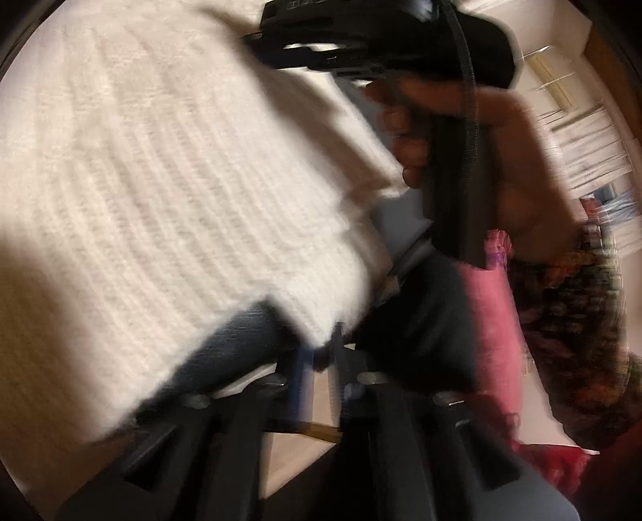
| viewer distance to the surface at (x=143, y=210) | 8.5 cm |
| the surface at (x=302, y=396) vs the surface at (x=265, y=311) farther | the surface at (x=265, y=311) |
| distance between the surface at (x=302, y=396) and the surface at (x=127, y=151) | 13.0 cm |
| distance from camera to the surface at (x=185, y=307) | 9.1 cm |
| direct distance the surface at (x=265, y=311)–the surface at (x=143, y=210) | 7.2 cm |
